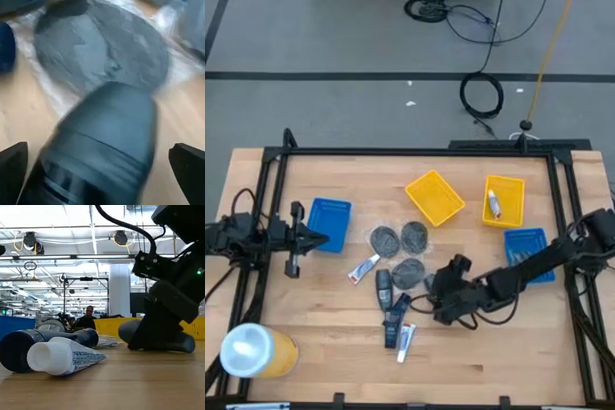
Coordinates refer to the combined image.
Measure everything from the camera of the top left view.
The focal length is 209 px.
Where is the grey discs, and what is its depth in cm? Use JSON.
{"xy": [102, 47], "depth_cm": 13.5}
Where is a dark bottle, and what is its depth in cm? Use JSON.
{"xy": [96, 158], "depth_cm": 8.2}
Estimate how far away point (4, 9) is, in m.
0.14
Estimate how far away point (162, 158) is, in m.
0.12
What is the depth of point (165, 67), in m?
0.14
